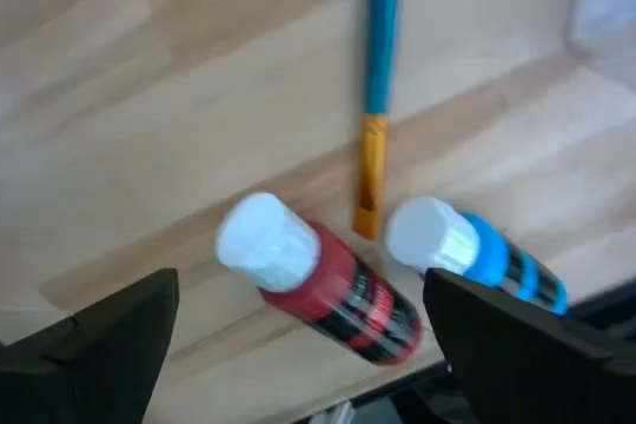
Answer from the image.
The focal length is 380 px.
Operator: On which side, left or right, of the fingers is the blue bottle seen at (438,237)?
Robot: right
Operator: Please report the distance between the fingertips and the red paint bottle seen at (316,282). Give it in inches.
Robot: 0.7 in
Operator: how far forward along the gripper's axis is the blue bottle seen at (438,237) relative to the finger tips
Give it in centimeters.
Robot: 2.7 cm
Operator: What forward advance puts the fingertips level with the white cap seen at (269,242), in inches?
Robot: 0.4 in
